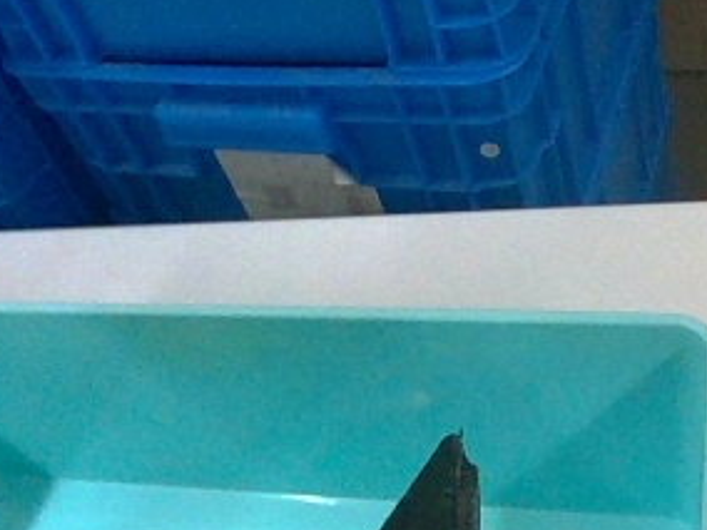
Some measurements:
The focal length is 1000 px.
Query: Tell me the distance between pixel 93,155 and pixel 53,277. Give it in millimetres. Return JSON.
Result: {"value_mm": 126}
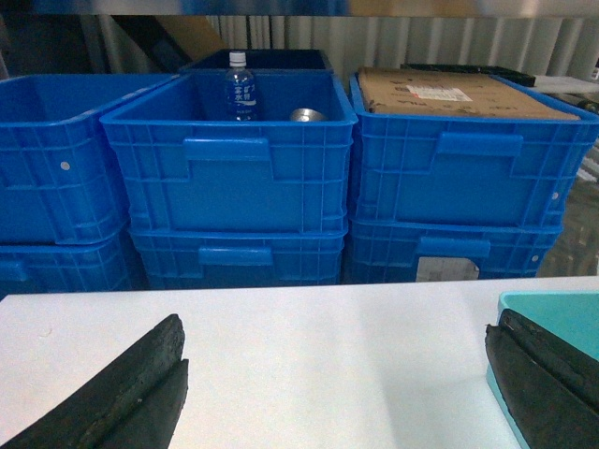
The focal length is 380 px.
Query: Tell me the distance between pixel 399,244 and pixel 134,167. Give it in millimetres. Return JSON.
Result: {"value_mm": 385}
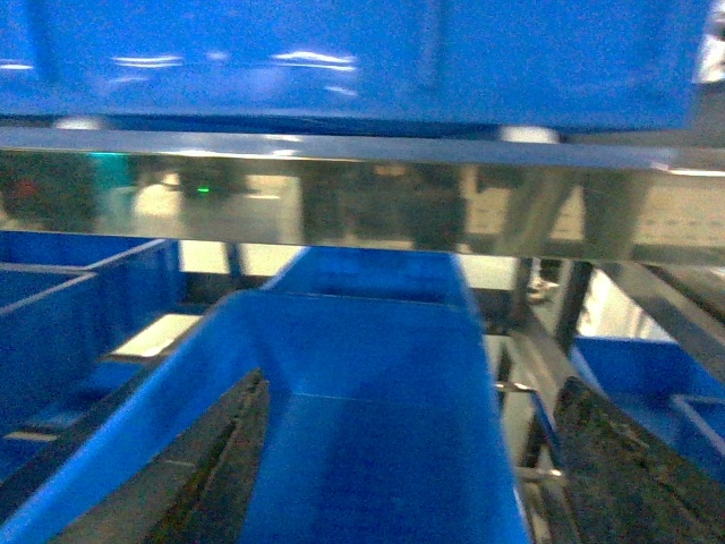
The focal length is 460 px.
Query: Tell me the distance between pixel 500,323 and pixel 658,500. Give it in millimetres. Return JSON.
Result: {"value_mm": 966}
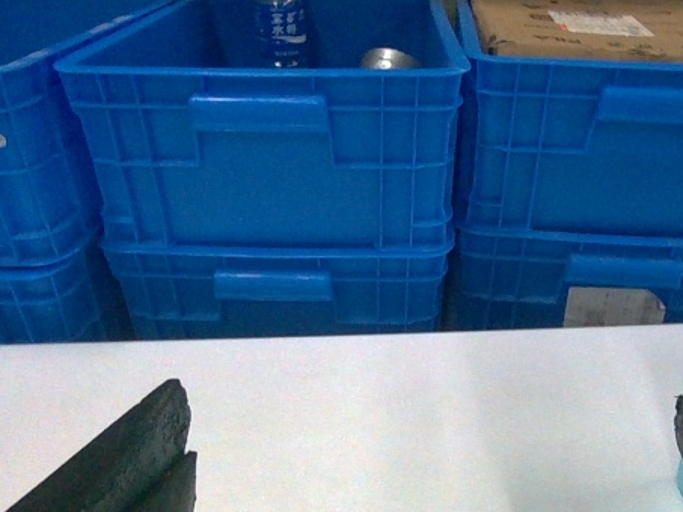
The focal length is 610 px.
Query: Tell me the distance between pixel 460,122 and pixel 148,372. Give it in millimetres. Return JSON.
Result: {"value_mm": 335}
